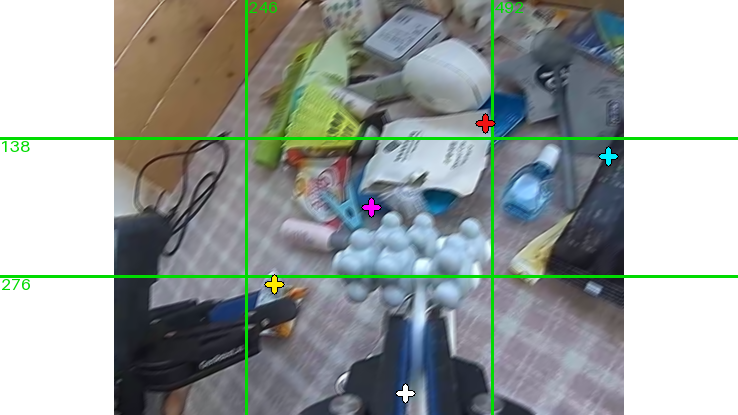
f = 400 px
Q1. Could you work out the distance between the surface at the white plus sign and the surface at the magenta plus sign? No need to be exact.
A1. 231mm

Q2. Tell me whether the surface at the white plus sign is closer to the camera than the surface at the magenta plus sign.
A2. yes

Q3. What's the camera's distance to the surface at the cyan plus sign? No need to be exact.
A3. 211mm

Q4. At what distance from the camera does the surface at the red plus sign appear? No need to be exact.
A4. 276mm

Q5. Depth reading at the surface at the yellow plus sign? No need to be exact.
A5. 321mm

